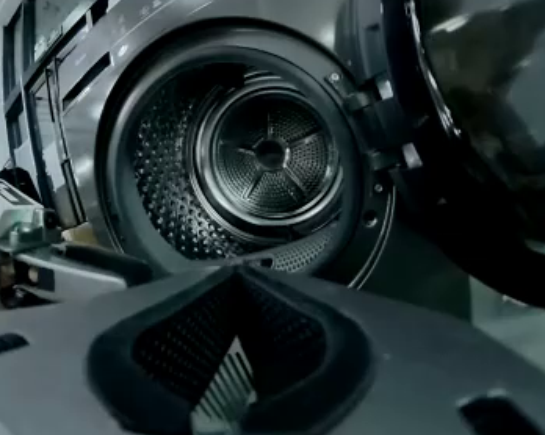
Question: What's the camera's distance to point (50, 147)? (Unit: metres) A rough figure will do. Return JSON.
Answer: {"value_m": 1.94}

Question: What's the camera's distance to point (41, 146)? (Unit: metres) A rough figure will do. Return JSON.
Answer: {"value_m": 2.01}

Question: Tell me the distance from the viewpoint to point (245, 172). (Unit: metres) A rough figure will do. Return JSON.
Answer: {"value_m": 0.78}

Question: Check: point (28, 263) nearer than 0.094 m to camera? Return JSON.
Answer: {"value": false}

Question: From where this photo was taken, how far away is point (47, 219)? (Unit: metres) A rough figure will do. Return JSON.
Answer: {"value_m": 0.19}

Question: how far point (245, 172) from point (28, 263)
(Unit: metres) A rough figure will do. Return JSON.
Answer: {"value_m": 0.68}

